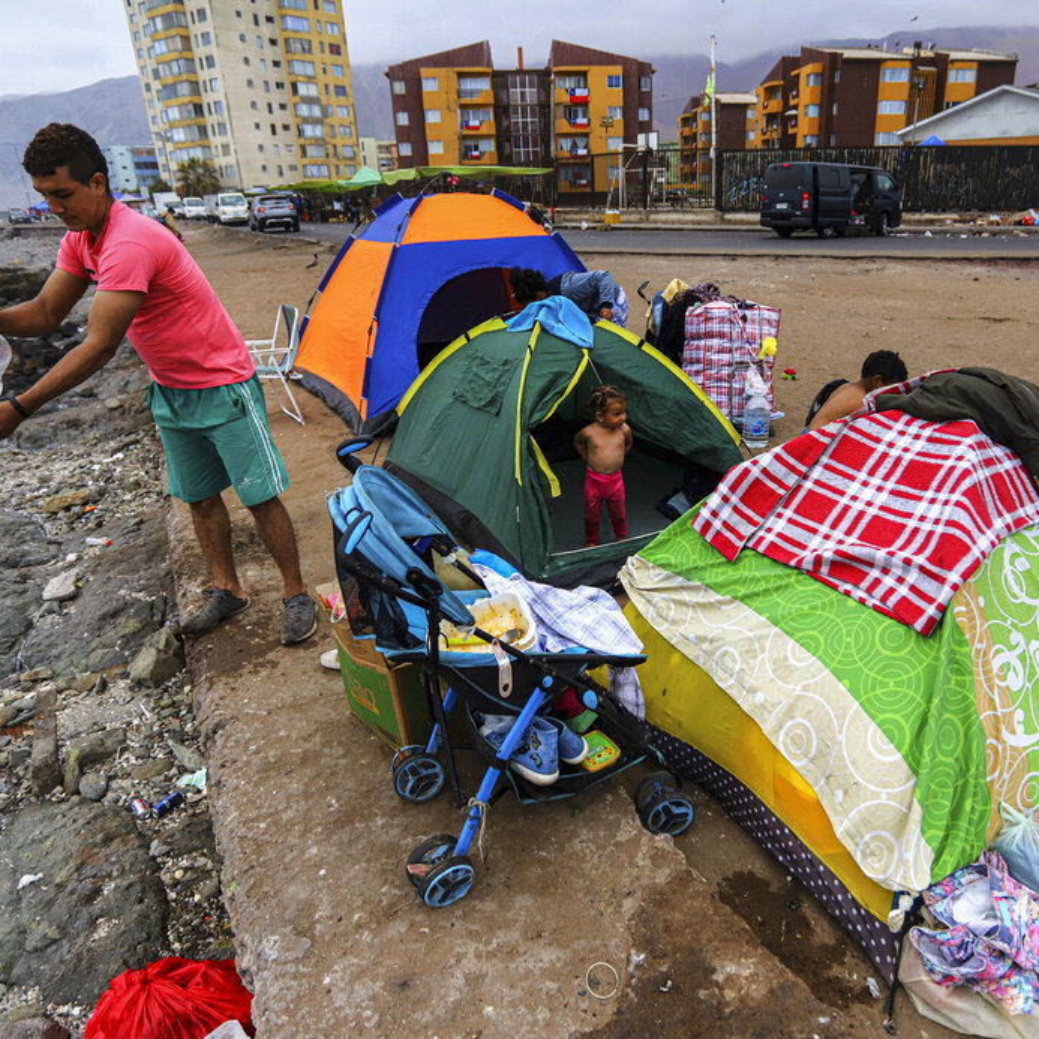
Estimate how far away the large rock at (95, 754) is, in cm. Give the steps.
Edge pixels: (63, 786), (123, 729)
Real size ≈ 38.7 cm
Size in pixels = √((123 - 63)² + (786 - 729)²) = 83 px
Focal length ≈ 770 px
Depth = focal length × real size / size in pixels = 770 × 38.7 / 83 = 359.0 cm
